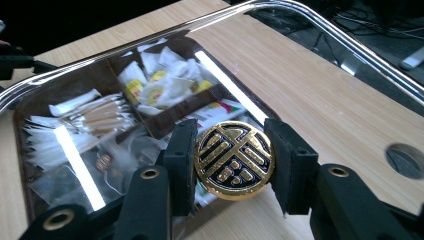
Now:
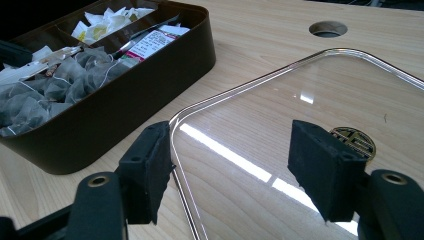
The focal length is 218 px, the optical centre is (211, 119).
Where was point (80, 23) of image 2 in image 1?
[133, 64]
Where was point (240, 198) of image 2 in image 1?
out of view
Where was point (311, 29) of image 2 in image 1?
[387, 149]
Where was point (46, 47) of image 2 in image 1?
[94, 90]
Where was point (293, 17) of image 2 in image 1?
[369, 122]
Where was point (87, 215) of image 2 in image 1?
on the gripper
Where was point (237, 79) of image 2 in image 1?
hidden
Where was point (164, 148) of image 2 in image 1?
on the gripper
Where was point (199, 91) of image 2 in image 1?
[250, 210]
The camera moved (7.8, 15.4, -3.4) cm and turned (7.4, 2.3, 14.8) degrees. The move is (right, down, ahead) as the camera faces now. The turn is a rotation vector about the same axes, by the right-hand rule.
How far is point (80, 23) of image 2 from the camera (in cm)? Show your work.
In image 1: (133, 64)
Lens distortion: small
Corrected for the turn = (133, 64) rotated by (-7.4, -2.3, -14.8) degrees = (117, 115)
Parallax in y = 115 - 23 = 92 px
Pixels from centre = 115 - 119 = -4 px
Depth = (focal length · move down - pixels from centre · move ahead) / parallax = (218 · 15.4 - (-4) · (-3.4)) / 92 = (3357.2 - 13.6) / 92 = 3343.6 / 92 = 36.3 cm
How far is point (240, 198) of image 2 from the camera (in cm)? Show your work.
In image 1: out of view, so can't triangulate
Depth by eye ≈ 16.9 cm
